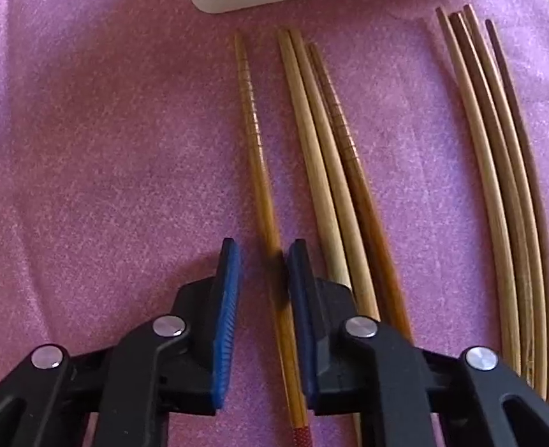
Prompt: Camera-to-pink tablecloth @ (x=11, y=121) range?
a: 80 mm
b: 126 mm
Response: b

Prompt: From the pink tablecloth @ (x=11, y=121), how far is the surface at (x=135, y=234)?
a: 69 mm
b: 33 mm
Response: a

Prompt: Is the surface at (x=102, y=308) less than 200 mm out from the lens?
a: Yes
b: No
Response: a

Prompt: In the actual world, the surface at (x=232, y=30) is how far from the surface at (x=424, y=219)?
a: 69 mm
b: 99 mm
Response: b

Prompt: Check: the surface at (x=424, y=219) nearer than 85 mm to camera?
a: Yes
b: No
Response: b

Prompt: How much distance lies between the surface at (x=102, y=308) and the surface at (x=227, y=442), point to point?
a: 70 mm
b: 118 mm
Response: a

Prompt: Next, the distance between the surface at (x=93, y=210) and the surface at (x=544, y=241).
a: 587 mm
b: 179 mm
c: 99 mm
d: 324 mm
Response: b

